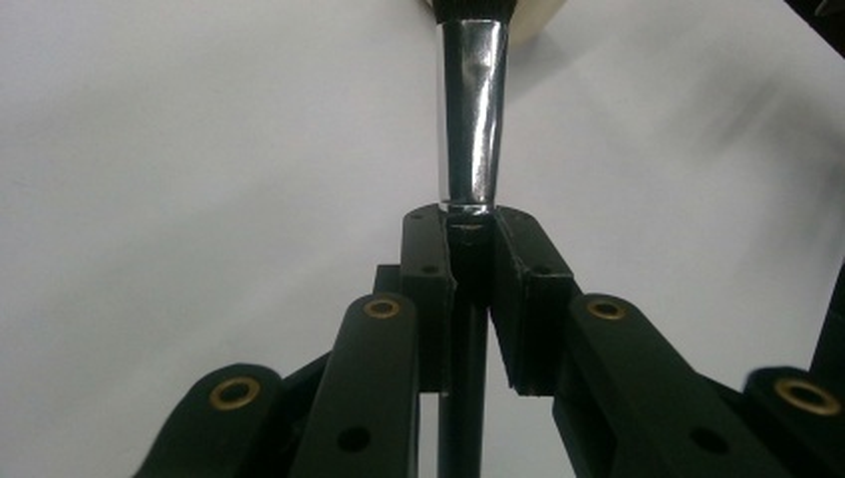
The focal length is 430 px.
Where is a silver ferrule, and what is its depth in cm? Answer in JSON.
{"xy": [471, 38], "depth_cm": 7.7}
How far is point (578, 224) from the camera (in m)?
0.248
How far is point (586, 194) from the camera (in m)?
0.258
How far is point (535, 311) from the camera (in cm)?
7.3
